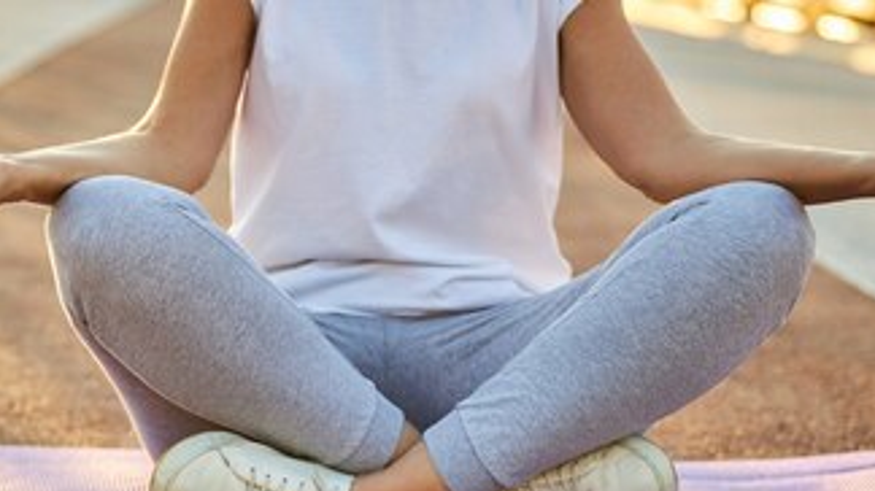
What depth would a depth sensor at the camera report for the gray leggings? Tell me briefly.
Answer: 275 cm, roughly.
